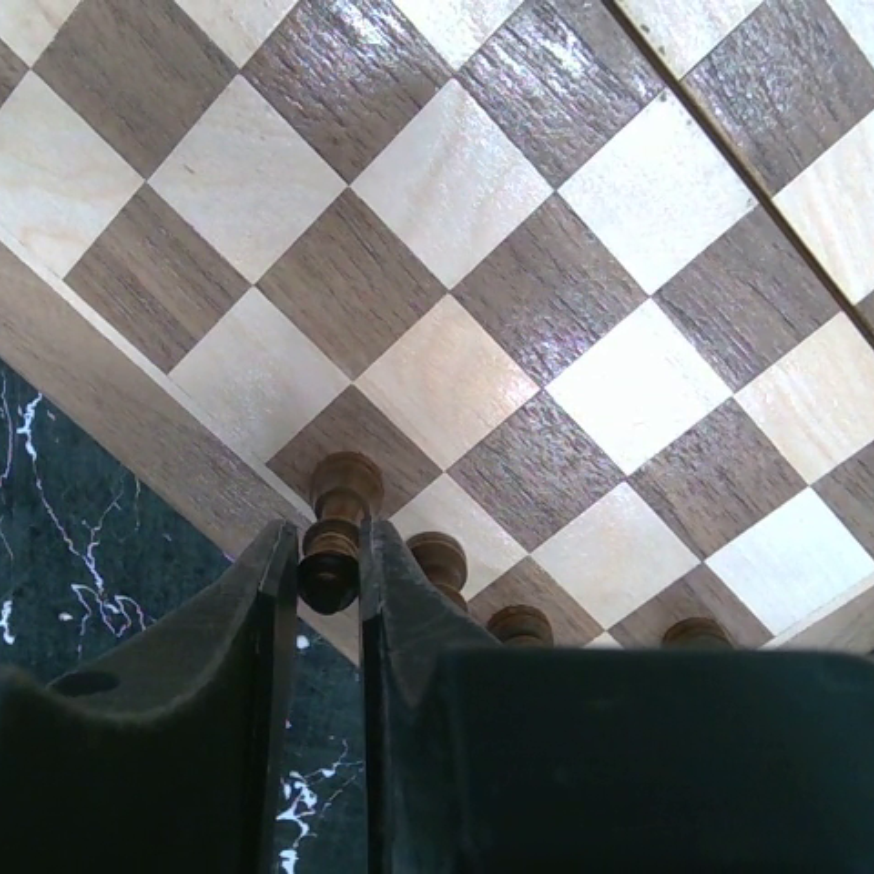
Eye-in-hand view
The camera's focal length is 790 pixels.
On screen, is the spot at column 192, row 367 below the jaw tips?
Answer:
Nope.
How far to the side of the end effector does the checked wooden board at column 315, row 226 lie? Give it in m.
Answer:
Left by 0.002 meters.
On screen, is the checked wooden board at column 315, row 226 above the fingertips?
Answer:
Yep.
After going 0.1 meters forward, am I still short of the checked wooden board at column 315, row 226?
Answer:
Nope.
